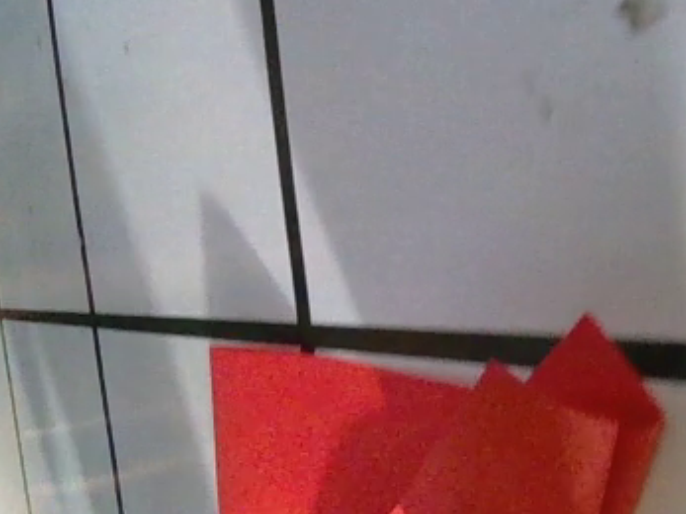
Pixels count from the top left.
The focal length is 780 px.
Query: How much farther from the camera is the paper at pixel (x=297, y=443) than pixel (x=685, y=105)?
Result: Around 2.2 inches deeper.
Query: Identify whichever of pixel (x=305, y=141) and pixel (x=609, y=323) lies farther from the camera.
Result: pixel (x=305, y=141)
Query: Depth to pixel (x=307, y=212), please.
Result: About 4.6 inches from the camera.
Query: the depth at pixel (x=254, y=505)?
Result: It's roughly 5.3 inches from the lens.
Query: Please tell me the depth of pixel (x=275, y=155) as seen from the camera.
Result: Looks like 4.8 inches.
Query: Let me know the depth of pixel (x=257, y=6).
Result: It's about 4.8 inches away.
